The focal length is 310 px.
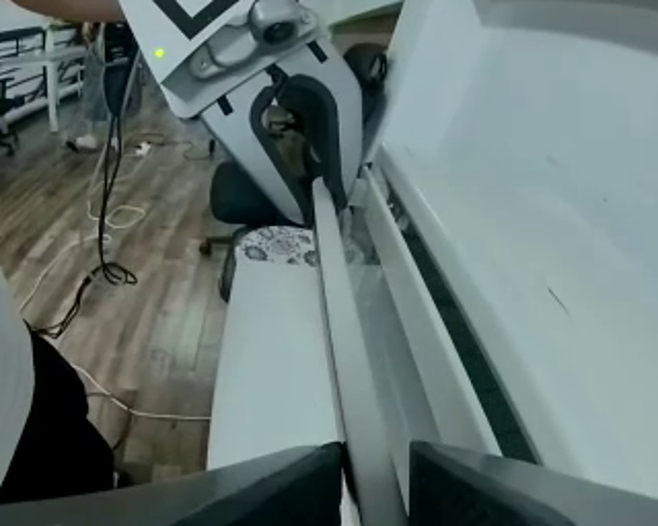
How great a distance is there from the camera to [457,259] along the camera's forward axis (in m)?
0.148

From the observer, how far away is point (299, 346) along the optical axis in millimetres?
410

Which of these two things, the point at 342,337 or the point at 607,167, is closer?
the point at 342,337

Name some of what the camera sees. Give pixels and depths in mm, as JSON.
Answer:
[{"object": "handle", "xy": [350, 333], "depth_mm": 137}]

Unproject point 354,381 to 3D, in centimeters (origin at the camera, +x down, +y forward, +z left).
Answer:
(4.9, 12.3, -1.0)

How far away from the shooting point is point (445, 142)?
1.022 meters

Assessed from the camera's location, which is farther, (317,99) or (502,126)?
(502,126)

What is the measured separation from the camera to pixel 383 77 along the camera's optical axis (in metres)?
1.158

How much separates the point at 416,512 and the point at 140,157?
3.043 m

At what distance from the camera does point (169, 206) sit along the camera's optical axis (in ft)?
6.482

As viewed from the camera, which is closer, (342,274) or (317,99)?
(342,274)

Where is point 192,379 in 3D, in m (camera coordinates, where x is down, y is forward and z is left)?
(0.430, 1.111, 0.531)

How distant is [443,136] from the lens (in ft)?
3.413

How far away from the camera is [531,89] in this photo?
2.025ft

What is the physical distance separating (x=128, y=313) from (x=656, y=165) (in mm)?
1741

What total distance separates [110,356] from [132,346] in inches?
3.91

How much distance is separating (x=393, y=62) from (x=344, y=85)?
1.122m

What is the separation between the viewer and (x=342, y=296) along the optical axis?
15.0 cm
